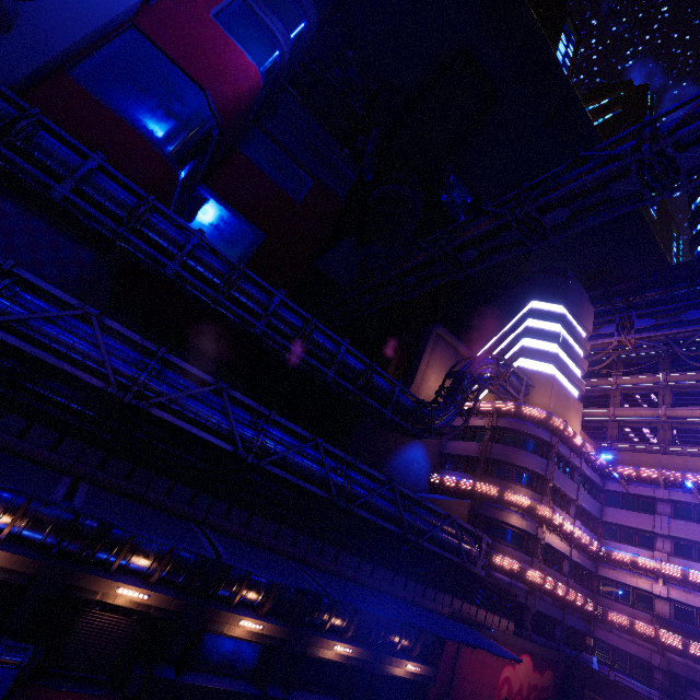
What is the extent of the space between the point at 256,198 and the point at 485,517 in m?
33.3

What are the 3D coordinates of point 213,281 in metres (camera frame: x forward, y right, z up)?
(18.42, -7.17, 3.60)

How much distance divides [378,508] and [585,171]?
59.6 ft

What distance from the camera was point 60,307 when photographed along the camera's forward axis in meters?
13.2

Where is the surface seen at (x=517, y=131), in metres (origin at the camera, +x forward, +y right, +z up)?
(56.84, 27.27, 35.44)

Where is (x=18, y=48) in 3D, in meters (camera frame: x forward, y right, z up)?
(15.24, -14.46, 13.12)

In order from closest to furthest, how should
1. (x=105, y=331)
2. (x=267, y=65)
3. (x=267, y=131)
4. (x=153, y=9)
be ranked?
(x=105, y=331), (x=153, y=9), (x=267, y=65), (x=267, y=131)

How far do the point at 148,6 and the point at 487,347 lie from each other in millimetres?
39247

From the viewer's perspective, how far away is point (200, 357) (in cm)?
2558

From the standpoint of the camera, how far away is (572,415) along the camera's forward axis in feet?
113

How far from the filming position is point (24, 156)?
15.1 metres

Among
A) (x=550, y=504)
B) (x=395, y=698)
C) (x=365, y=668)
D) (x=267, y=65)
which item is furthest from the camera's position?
(x=550, y=504)

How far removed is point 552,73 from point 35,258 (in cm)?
7134

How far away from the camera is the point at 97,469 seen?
41.3 ft

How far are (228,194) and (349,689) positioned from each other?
111ft

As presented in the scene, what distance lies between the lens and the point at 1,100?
1441 centimetres

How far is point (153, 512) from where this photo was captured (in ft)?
38.8

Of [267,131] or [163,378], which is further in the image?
[267,131]

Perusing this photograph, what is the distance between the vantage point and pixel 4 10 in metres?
11.5

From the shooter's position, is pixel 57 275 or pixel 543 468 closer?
pixel 57 275

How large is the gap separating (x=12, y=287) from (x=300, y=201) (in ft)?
85.0

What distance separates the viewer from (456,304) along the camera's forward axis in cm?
6134

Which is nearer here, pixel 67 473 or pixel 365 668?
pixel 67 473
